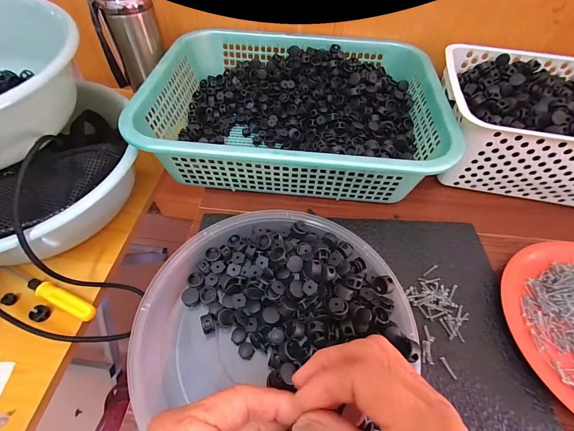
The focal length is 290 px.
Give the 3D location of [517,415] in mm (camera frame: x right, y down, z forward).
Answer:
(195, 169, 247)

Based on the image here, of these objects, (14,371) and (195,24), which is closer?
(14,371)

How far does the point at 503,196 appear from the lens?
404 millimetres

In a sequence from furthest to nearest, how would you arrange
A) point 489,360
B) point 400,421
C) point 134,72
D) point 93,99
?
1. point 134,72
2. point 93,99
3. point 489,360
4. point 400,421

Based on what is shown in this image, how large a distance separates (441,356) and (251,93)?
17.58 inches

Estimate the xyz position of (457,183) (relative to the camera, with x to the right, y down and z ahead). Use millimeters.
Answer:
(235, -43, 401)

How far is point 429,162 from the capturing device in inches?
11.90

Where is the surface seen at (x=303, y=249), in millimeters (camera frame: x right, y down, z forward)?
(17, 35, 297)

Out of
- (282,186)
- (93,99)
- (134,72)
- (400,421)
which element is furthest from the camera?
(134,72)

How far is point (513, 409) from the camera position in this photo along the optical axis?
0.820 ft

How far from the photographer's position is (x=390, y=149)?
1.203 ft

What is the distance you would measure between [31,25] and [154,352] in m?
0.435

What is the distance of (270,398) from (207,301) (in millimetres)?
142

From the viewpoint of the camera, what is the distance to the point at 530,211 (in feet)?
1.324

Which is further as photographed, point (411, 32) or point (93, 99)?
point (411, 32)

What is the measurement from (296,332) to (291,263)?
0.063 metres

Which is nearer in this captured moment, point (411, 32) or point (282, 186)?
point (282, 186)

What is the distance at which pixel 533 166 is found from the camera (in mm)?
347

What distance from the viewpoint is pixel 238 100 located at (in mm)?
488

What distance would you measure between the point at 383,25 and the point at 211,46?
0.911ft

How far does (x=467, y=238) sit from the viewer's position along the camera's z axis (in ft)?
1.166

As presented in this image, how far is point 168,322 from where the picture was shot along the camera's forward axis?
275 mm

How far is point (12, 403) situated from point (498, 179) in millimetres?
594
